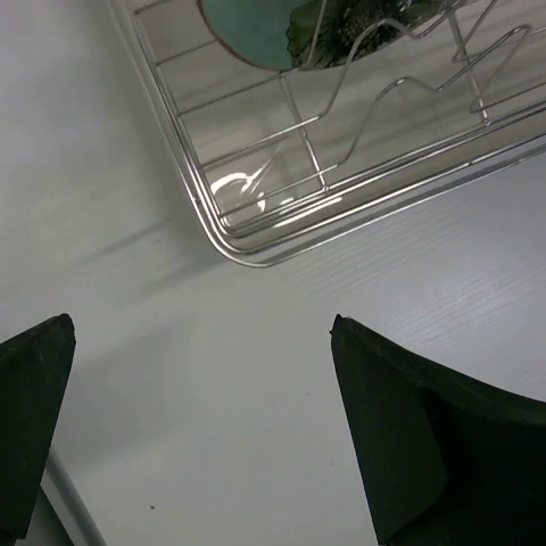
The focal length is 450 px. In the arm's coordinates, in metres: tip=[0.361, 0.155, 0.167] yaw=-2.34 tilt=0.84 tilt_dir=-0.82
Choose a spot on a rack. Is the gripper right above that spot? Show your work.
Rack: pixel (297, 158)
Spot straight below the gripper: (198, 292)
Error right in the image ≈ 0.064 m
Error up in the image ≈ 0.086 m
Image right, in the arm's axes = (cos(yaw), sin(yaw)) = (cos(-2.34), sin(-2.34)) = (-0.696, -0.718)
Image up, in the arm's axes = (-sin(yaw), cos(yaw)) = (0.718, -0.696)
Move = error right × image right + error up × image up = 0.064 × (-0.696, -0.718) + 0.086 × (0.718, -0.696) = (0.017, -0.106) m
Goal = tip + move = (0.361, 0.155) + (0.017, -0.106) = (0.378, 0.049) m
Length of the move = √(0.017² + (-0.106)²) = 0.107 m
Lined up (within 0.02 m)? 0.107 ≥ 0.02, so no
